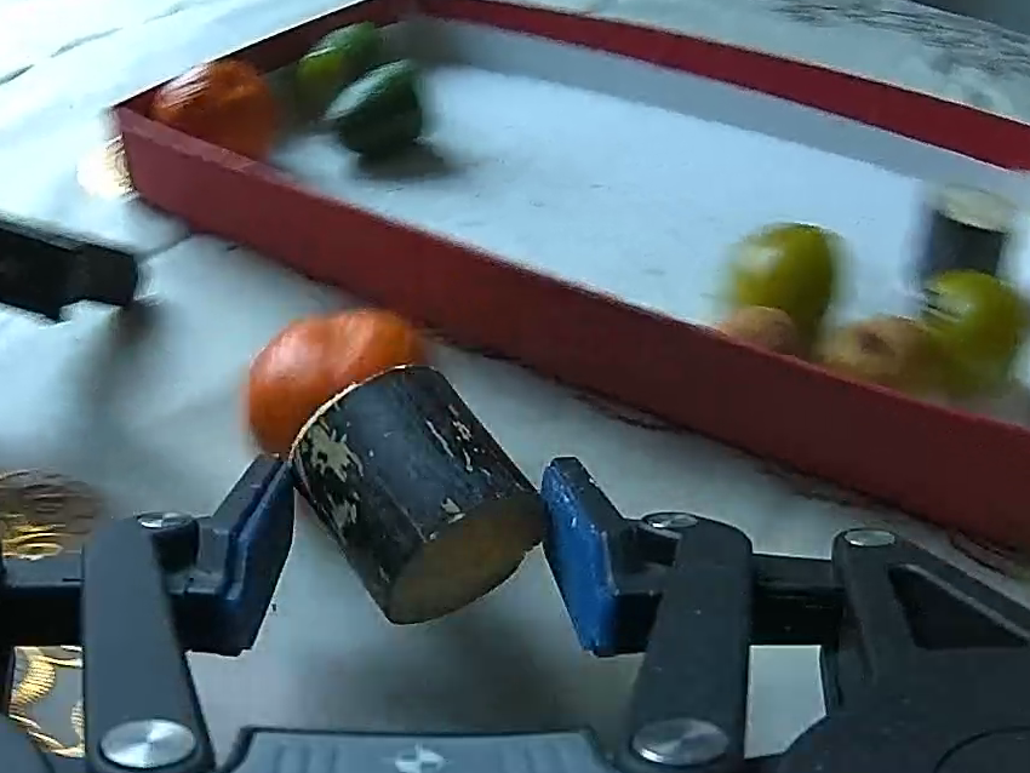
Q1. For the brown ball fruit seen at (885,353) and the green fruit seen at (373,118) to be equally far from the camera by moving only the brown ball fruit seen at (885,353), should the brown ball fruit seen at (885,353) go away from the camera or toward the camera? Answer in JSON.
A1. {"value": "away from the camera"}

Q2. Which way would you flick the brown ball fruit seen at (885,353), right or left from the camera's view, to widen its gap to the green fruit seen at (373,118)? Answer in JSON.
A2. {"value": "right"}

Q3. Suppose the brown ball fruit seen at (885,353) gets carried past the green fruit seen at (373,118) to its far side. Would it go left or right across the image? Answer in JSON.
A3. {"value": "left"}

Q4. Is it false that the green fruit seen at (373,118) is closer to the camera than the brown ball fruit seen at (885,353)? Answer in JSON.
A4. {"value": "yes"}

